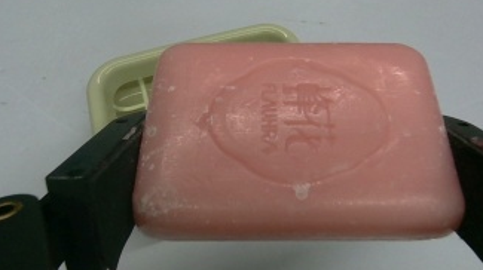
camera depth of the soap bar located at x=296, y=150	7.4 centimetres
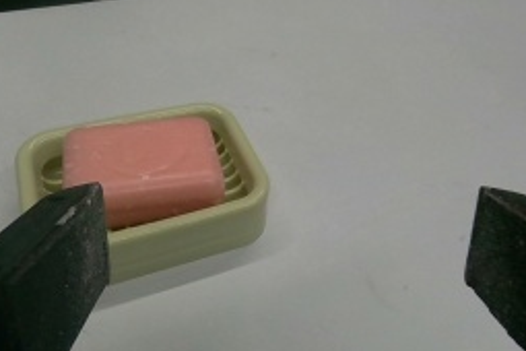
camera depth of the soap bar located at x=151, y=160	21.9 centimetres
